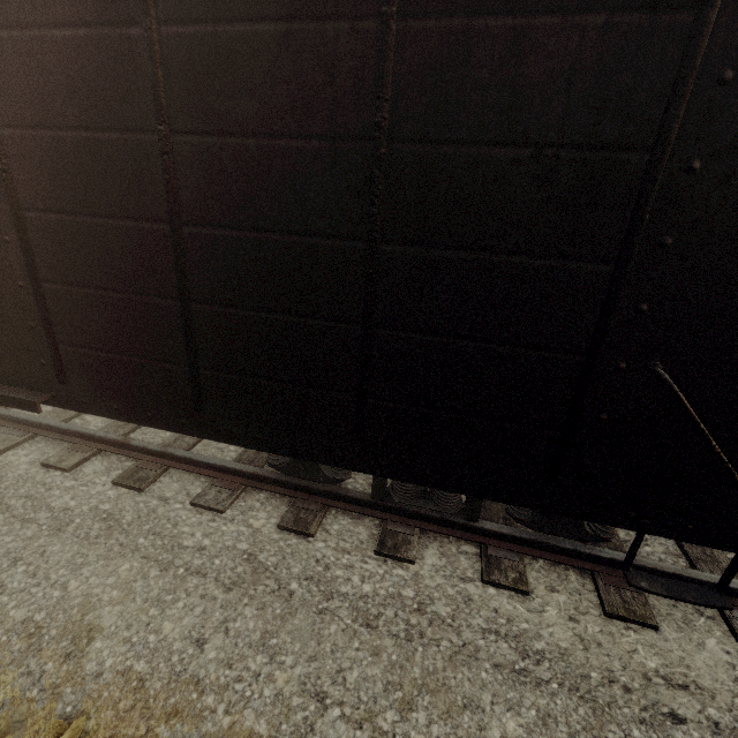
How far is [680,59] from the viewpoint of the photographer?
5.22 feet

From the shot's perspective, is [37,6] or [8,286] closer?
[37,6]

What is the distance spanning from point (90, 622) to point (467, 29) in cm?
460

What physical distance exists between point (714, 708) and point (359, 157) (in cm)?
437

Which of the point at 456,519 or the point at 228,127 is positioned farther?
the point at 456,519

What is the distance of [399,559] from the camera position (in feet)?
11.2

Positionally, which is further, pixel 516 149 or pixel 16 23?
pixel 16 23

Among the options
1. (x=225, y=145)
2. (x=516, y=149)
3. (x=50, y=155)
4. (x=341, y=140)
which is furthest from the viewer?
(x=50, y=155)

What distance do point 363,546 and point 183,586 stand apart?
1.61m

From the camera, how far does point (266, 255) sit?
2355 millimetres

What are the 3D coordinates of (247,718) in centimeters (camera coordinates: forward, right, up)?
(244, -80, -231)

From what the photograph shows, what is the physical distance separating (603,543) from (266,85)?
4719 millimetres

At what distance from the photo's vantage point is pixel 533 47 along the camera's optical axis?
169cm

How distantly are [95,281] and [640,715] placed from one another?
500 cm

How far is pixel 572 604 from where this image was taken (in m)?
3.15

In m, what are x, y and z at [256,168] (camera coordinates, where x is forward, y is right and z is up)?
(2.18, -0.66, 1.18)

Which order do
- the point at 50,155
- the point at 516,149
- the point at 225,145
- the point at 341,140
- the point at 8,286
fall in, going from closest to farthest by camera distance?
the point at 516,149
the point at 341,140
the point at 225,145
the point at 50,155
the point at 8,286

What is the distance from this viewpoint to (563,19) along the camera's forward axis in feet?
5.35

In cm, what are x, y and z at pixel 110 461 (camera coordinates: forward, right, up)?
(442, -310, -111)

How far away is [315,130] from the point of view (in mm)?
2027

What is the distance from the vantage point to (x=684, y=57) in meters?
1.57

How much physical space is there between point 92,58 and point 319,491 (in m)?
3.76

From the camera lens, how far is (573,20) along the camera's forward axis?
1624mm
